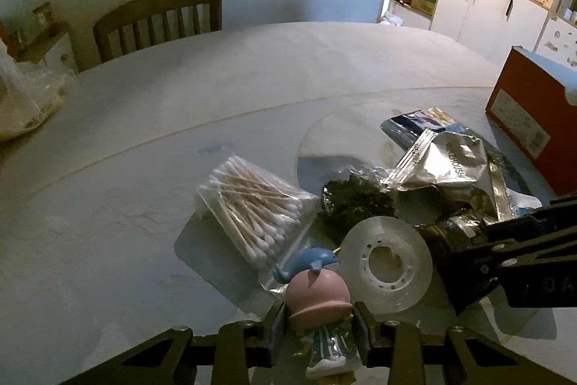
what's the real distance the cardboard box near (557, 100) to the pink toy near (318, 299)
a) 8.5 centimeters
b) 34.4 centimeters
c) 17.1 centimeters
b
check: width of the pink toy < 7 centimeters?
a) Yes
b) No
a
Which is nearest the camera out of the cardboard box near (557, 100) and the pink toy?
a) the pink toy
b) the cardboard box
a
